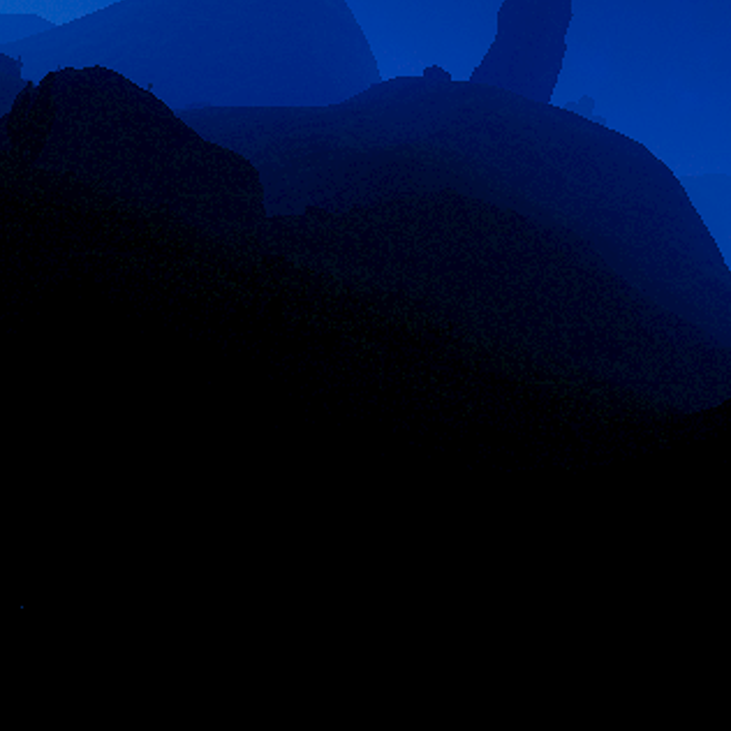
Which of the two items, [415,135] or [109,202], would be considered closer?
[109,202]

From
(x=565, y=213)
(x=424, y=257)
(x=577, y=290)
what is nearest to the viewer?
(x=424, y=257)

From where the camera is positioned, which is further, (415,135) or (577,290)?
(415,135)

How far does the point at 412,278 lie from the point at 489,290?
13.8 ft

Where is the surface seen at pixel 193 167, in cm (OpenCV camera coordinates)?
(-737, -846, 3163)

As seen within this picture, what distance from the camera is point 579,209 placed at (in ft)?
200

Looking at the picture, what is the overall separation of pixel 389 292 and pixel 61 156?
15.6 meters

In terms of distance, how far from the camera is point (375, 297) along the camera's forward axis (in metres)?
25.1

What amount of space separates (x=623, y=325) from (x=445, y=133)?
3615cm

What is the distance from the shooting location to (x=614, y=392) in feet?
79.1

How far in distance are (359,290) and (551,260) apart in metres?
18.1

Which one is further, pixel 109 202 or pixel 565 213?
pixel 565 213

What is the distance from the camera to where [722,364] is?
40321 mm

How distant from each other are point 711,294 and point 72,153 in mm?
50372

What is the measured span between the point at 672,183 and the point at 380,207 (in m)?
47.6

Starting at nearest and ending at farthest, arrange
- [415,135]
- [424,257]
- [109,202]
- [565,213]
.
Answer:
[109,202] < [424,257] < [565,213] < [415,135]

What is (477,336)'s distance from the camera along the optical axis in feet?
82.8

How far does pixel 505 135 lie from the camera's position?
225 feet

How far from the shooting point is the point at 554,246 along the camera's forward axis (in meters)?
43.2

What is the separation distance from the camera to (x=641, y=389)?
31524 millimetres

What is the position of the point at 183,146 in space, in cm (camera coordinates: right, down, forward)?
(-778, -936, 3156)

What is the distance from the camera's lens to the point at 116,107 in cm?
3171

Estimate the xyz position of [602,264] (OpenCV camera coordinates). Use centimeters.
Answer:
(1540, -640, 4655)
